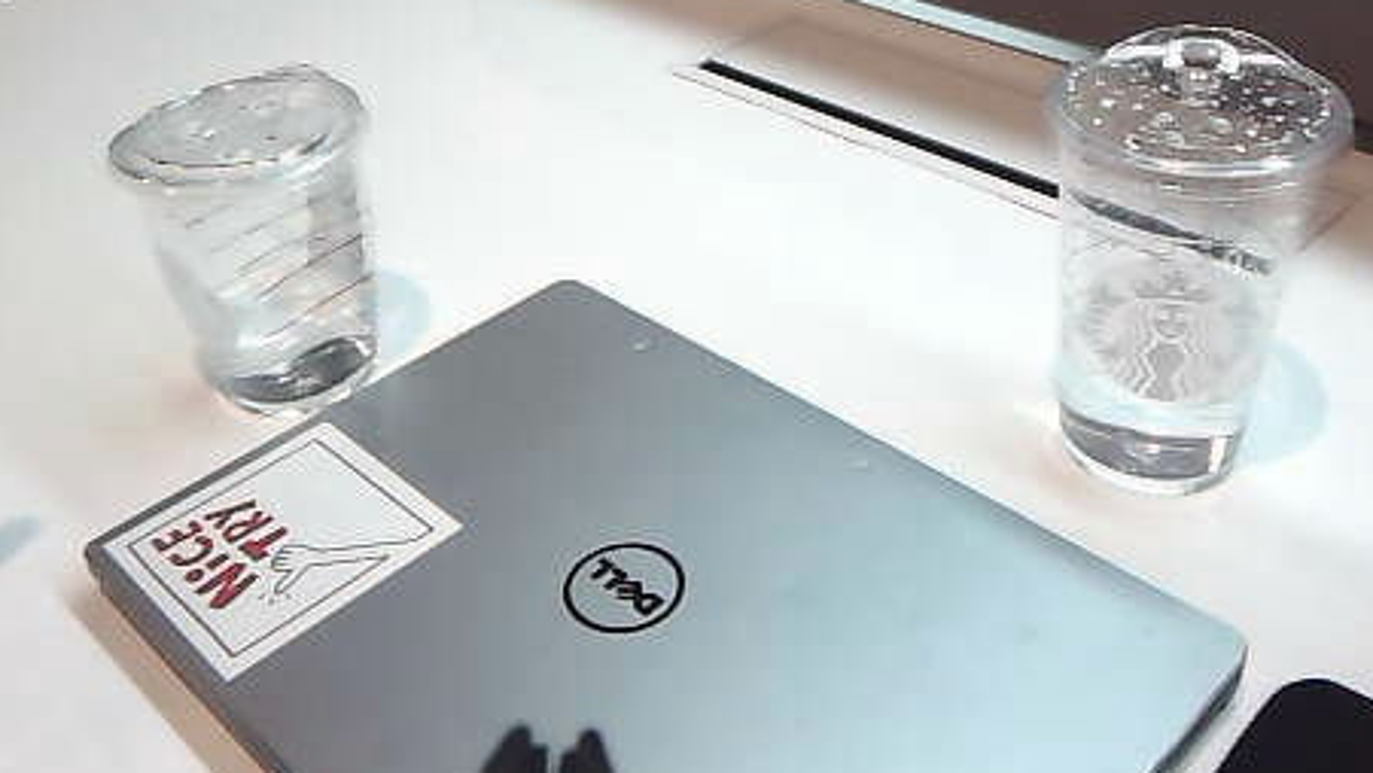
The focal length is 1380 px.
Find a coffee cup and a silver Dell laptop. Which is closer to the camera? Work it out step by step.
Coffee cup: pixel (257, 238), depth ≈ 53.4 cm
Silver Dell laptop: pixel (707, 622), depth ≈ 44.1 cm
Compare the depths: 44.1 < 53.4
Answer: silver Dell laptop
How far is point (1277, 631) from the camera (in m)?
0.451
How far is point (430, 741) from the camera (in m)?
0.410
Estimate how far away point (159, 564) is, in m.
0.481
